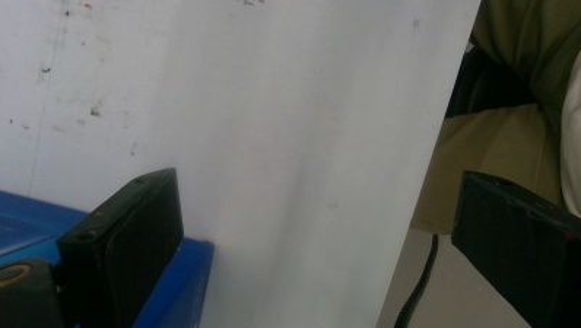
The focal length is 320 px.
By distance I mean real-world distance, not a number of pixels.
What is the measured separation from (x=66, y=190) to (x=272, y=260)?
176mm

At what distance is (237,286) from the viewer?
25.9cm

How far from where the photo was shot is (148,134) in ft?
0.804

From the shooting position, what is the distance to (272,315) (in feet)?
0.859

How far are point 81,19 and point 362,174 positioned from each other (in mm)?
245

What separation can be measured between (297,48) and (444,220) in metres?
0.292

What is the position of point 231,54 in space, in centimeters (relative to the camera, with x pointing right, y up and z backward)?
(-4.5, 8.2, -23.6)

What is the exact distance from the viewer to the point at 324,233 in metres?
0.252

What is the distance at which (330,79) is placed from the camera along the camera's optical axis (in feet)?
0.780

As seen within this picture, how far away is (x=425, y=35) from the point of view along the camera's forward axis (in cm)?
23.3

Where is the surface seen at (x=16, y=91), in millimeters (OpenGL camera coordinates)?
(-215, 57, -243)

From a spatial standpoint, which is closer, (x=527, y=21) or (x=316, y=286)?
(x=316, y=286)

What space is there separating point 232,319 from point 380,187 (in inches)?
6.43

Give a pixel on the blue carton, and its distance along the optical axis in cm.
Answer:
[172,293], 17.9 cm

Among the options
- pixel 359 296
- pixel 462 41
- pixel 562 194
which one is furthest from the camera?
pixel 562 194

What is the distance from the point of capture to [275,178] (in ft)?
0.812

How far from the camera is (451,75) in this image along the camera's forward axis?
0.236m

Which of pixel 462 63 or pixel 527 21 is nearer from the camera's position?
pixel 527 21
